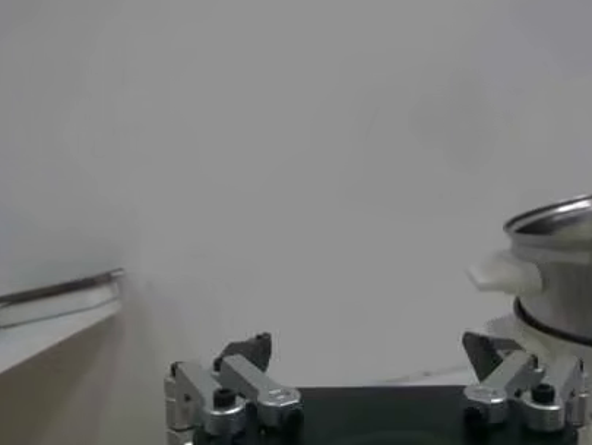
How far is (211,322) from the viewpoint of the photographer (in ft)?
2.252

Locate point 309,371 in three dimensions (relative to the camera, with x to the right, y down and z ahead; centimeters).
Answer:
(2.0, 21.1, 68.2)

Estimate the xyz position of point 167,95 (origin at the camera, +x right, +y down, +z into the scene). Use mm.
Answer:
(-171, -169, 666)

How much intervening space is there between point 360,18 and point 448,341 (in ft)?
1.499

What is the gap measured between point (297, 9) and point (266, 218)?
0.279 metres

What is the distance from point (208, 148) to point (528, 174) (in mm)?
436

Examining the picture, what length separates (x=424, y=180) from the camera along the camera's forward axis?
639mm

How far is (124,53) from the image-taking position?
0.667 metres

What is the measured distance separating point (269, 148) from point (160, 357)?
333 millimetres

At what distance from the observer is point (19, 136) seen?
69.2 centimetres

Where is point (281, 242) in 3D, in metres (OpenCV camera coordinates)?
(-0.019, 0.027, 0.666)

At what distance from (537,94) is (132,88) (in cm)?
54.3

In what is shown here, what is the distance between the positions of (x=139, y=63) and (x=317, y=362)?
475mm

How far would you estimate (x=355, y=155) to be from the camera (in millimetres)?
645

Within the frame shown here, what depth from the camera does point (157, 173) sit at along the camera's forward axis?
0.676 meters

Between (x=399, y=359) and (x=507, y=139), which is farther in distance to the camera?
(x=399, y=359)

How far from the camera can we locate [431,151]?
0.634 meters

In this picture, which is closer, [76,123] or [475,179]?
[475,179]

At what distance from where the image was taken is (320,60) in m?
0.640

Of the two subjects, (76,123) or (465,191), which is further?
(76,123)

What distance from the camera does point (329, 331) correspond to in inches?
26.48
